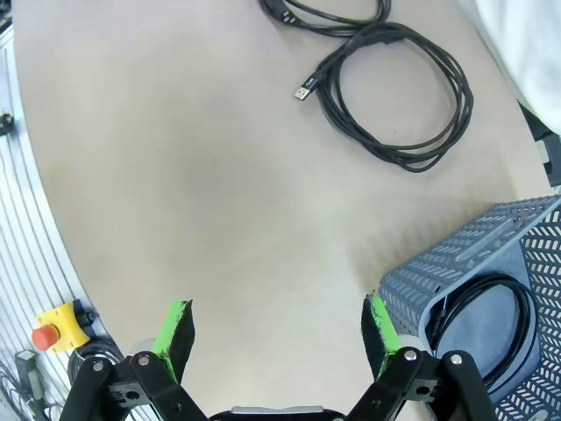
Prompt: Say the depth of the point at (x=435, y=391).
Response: around 86 mm

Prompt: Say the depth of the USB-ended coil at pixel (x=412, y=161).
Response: around 310 mm

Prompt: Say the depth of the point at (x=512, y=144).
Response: around 321 mm

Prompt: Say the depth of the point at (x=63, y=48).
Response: around 306 mm

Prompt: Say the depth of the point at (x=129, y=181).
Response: around 314 mm

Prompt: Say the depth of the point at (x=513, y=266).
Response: around 322 mm

